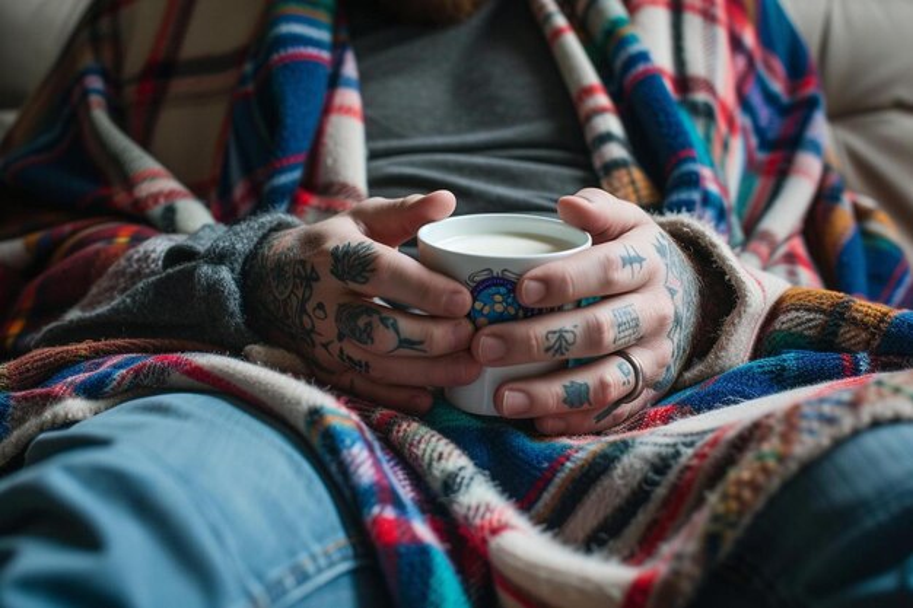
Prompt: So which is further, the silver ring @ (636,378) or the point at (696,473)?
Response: the silver ring @ (636,378)

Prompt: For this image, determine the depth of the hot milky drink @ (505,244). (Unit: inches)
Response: 23.8 in

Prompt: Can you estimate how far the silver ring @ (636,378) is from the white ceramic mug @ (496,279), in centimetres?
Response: 10.3 cm

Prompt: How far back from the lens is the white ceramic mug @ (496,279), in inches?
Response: 22.9 in

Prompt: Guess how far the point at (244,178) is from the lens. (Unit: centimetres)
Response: 90.4 cm

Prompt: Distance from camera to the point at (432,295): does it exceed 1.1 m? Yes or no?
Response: no

